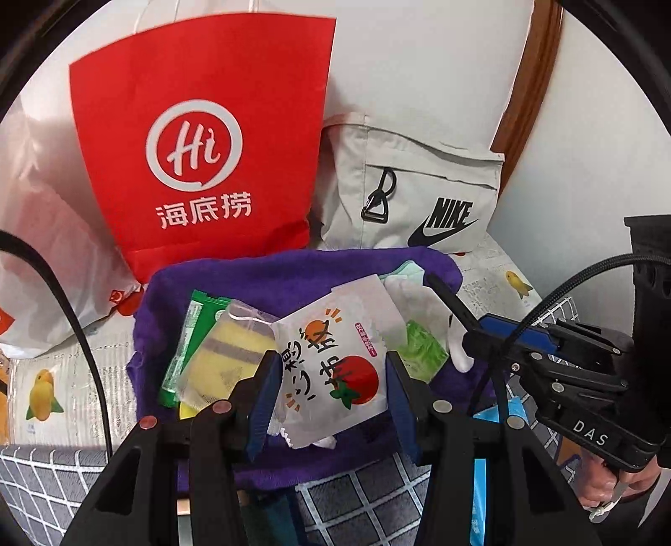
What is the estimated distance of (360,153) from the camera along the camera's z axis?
10.12 inches

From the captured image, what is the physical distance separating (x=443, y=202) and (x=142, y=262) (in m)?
0.375

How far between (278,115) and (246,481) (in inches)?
10.70

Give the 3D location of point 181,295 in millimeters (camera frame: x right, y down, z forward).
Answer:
(-158, 3, 240)

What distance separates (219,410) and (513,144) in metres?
0.703

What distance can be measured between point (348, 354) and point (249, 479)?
0.113m

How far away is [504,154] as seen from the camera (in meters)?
0.451

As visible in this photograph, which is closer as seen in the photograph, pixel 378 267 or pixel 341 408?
pixel 341 408

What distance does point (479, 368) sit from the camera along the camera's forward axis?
230mm

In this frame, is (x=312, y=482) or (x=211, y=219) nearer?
(x=312, y=482)

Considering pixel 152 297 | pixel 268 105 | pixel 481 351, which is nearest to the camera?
pixel 481 351

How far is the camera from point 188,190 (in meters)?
0.195

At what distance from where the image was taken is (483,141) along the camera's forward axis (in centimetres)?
45.1

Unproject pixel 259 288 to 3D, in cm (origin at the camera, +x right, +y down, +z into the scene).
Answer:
(-7.7, -0.3, 27.2)

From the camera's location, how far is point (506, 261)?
1.394ft

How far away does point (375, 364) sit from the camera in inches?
4.48

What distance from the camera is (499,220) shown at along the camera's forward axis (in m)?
0.558

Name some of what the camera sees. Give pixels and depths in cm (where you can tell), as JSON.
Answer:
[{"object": "white plastic bag", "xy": [37, 234]}, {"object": "grey Nike bag", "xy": [419, 197], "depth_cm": 28.5}, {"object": "white snack packet", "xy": [335, 360], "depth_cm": 11.6}, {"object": "purple towel", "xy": [302, 269], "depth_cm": 28.2}, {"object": "clear pouch", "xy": [228, 357]}, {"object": "red paper bag", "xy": [201, 159], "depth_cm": 17.8}]
